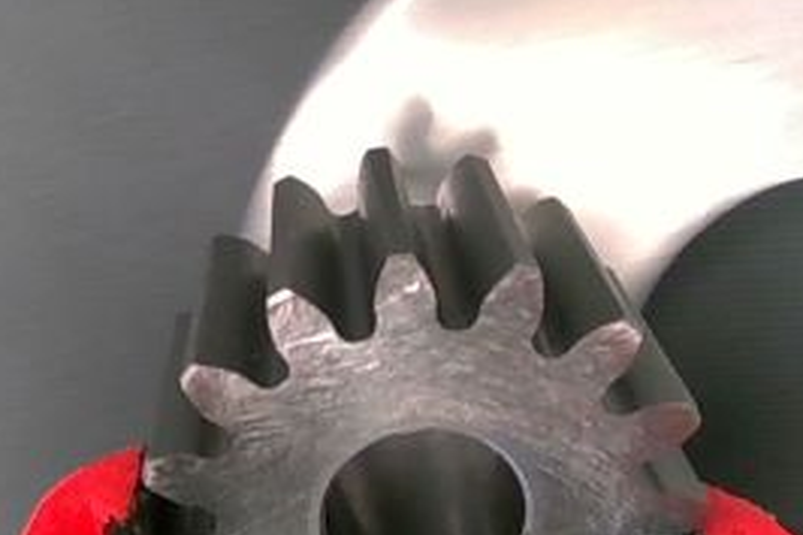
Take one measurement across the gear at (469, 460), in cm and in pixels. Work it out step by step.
Physical span ≈ 3.9 cm
Opposite edges: (183, 373), (685, 527)
Span in the image = √((685 - 183)² + (527 - 373)²) = 525 px
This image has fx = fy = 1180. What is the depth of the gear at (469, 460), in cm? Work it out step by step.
Distance = focal length · physical span / span in the image = 1180 · 3.9 / 525 = 8.8 cm
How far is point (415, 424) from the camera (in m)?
0.084
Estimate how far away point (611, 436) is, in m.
0.084
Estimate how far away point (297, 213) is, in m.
0.101
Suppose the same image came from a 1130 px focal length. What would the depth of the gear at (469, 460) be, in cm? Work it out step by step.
Distance = focal length · physical span / span in the image = 1130 · 3.9 / 525 = 8.4 cm
